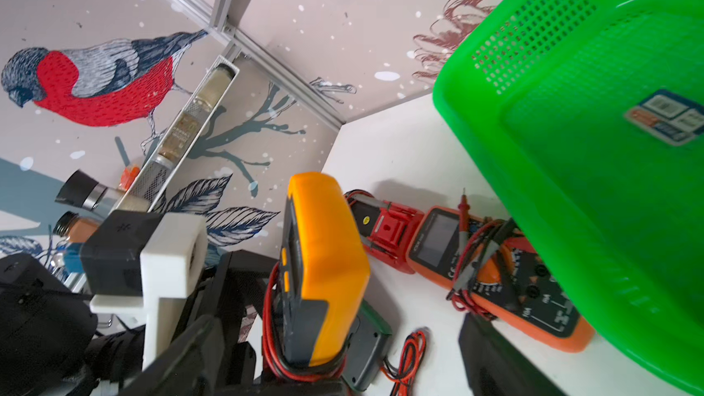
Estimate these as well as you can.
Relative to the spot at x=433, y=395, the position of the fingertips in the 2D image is higher.
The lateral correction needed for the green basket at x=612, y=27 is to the right.
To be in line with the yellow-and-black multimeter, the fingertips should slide 0.3 in to the left.
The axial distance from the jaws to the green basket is 11.8 in.
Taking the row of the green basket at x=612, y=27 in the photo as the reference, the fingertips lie below it.
